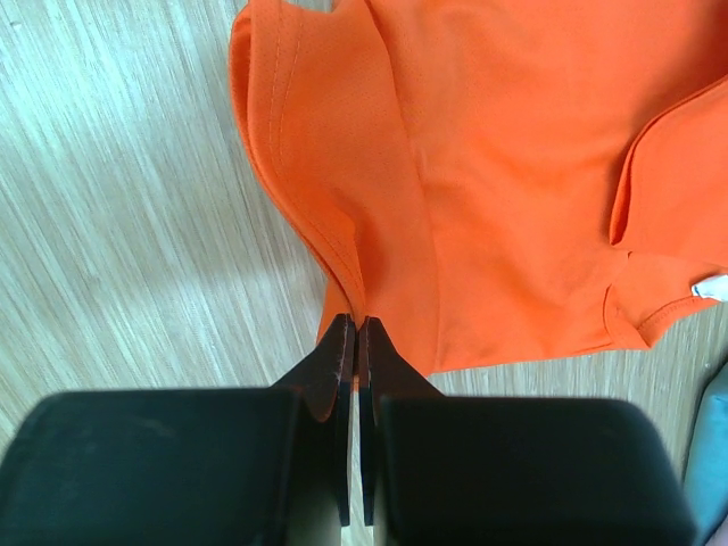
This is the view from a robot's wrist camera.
Need depth of the surface at (363, 122) from the camera.
17.3 cm

What depth does the camera see the surface at (586, 48) at?
20.1 cm

From the surface at (49, 319), how far is the surface at (204, 174)?
9.2 cm

depth from camera for the surface at (297, 328)
22.3 cm

distance from camera to the surface at (515, 100)?
20.0 cm

Find the distance between the surface at (204, 174) and the camera.
18.4 cm

